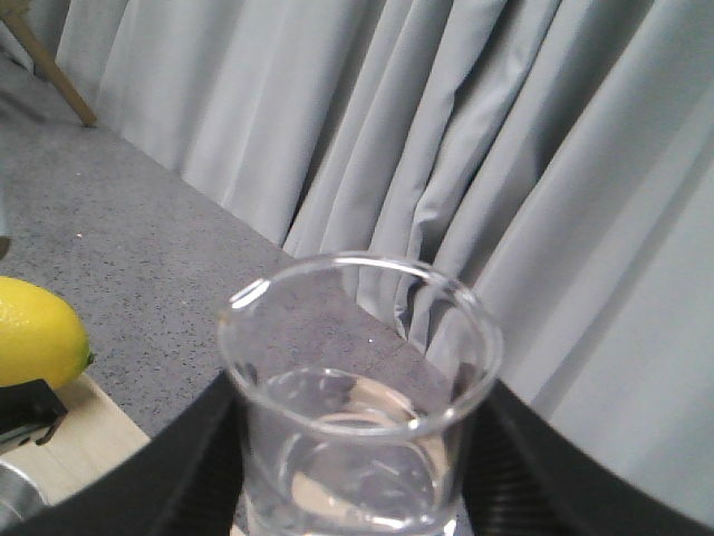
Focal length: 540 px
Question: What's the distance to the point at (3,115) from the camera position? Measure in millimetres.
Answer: 681 mm.

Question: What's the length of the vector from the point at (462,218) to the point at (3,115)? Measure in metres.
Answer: 0.577 m.

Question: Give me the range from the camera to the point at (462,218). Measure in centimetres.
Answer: 53.9 cm.

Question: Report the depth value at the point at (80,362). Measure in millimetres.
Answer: 300 mm.

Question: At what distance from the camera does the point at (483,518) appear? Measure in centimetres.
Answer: 9.7 cm.

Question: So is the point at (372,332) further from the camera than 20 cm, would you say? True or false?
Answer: False.

